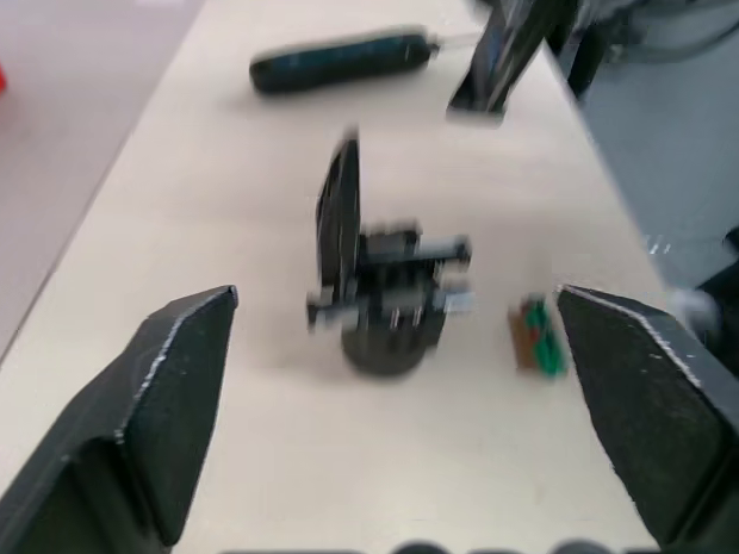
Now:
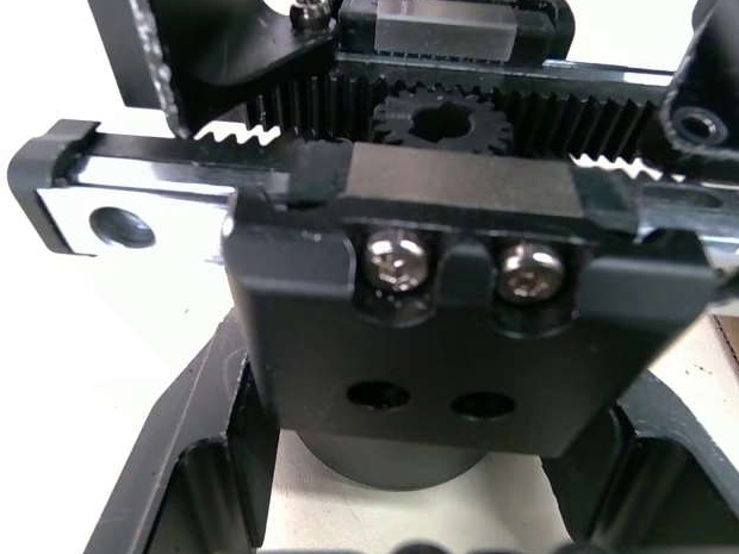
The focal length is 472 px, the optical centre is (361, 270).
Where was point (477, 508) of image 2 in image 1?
[422, 416]
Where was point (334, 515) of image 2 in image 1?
[374, 424]
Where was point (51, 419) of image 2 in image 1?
[266, 403]
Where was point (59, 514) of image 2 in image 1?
[283, 432]
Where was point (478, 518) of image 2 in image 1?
[423, 419]
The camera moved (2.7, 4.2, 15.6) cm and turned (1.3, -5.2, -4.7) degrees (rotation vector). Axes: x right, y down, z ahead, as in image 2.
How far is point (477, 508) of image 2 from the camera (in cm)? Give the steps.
In image 1: (422, 416)
Lens distortion: small
With the camera's turn undone = (422, 416) rotated by (-1.3, 5.2, 4.7) degrees = (454, 437)
Disparity in y = 437 − 508 = -71 px
Pixels from centre = 437 − 270 = 167 px
Depth = (focal length × move down − pixels from centre × move ahead) / disparity = (472 × 4.2 − 167 × 15.6) / (-71) = (1982.4 − 2605.2) / (-71) = -622.8 / (-71) = 8.8 cm
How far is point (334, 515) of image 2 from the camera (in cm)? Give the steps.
In image 1: (374, 424)
Lens distortion: small
With the camera's turn undone = (374, 424) rotated by (-1.3, 5.2, 4.7) degrees = (404, 439)
Disparity in y = 439 − 515 = -76 px
Pixels from centre = 439 − 270 = 169 px
Depth = (focal length × move down − pixels from centre × move ahead) / disparity = (472 × 4.2 − 169 × 15.6) / (-76) = (1982.4 − 2636.4) / (-76) = -654 / (-76) = 8.6 cm
